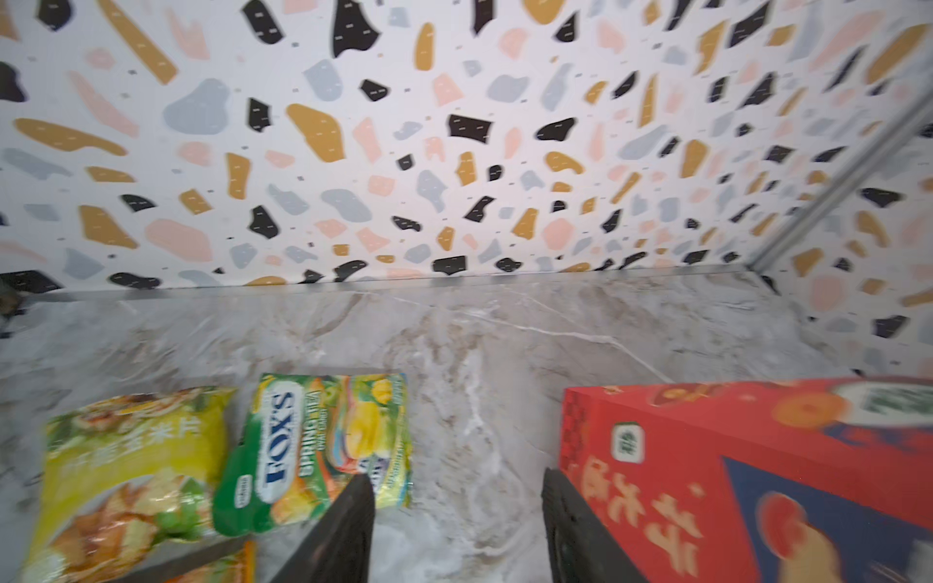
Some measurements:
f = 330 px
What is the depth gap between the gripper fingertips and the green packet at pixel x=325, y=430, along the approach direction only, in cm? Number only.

15.1

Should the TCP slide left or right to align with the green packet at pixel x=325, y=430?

left

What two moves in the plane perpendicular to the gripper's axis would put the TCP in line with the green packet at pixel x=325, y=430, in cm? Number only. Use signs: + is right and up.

-12.1, -14.0

